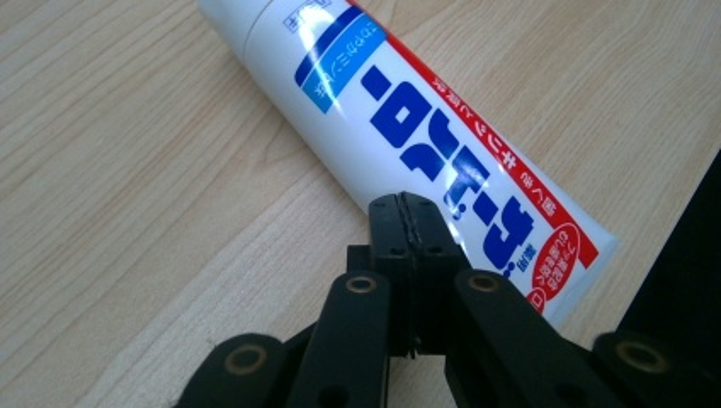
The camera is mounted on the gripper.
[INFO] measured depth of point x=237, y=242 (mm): 122
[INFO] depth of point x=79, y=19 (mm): 142
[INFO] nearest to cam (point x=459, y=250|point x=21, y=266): point x=459, y=250
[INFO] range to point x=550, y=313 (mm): 96
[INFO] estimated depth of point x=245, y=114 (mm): 135
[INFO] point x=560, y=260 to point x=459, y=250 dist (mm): 50
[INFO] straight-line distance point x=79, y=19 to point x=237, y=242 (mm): 111
